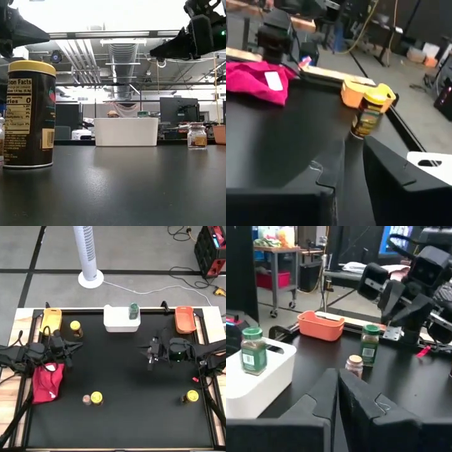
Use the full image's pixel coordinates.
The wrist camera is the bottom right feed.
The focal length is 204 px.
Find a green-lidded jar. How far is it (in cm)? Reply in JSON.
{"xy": [370, 343], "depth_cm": 52.6}
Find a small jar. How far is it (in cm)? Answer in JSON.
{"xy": [353, 365], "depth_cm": 46.7}
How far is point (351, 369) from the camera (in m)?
0.47
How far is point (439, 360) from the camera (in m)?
0.60
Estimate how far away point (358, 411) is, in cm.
6.8
